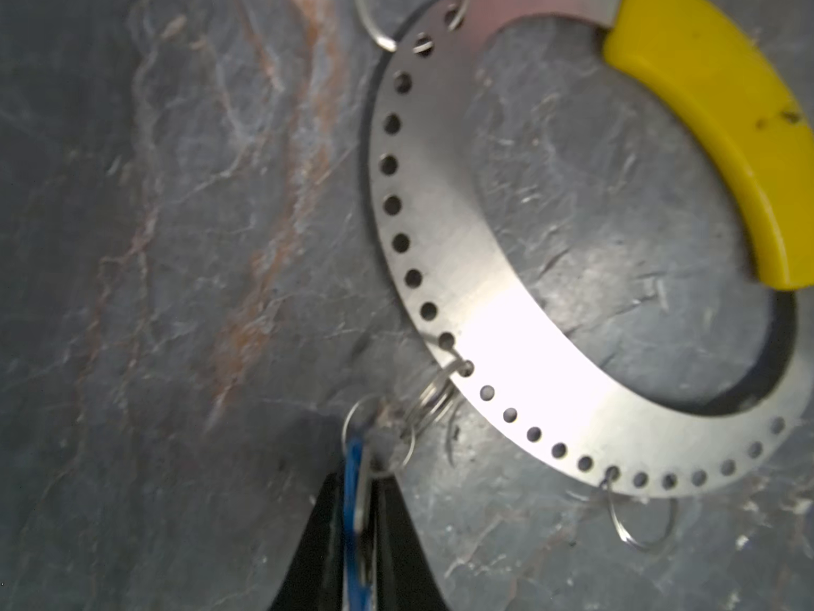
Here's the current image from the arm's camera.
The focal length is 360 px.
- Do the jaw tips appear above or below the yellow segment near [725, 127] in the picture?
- below
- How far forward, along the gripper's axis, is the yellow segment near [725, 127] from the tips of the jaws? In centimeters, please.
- 2.5 cm
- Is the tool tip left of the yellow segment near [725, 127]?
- yes
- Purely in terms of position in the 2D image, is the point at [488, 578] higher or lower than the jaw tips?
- lower
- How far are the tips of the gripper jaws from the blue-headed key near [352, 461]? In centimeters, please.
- 1.0 cm
